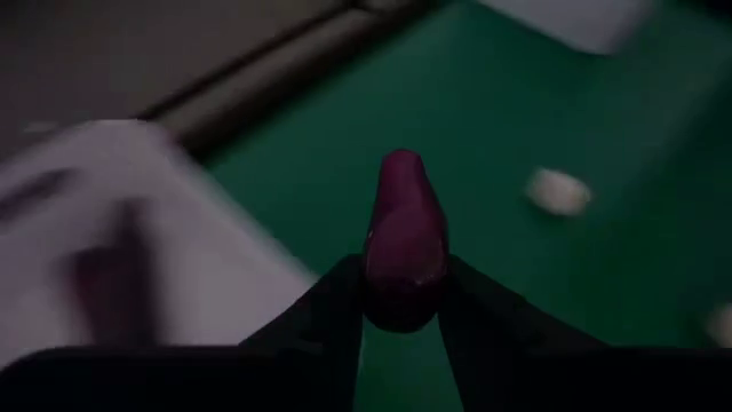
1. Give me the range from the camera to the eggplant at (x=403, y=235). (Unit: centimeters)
9.3
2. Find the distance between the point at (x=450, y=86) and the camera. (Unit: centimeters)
36.5
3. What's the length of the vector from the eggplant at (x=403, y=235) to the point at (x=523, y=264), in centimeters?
21.2
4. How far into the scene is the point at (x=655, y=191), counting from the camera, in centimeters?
31.4
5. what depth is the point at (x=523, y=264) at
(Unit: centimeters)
27.4
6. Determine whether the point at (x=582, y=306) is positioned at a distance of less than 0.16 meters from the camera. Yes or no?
no
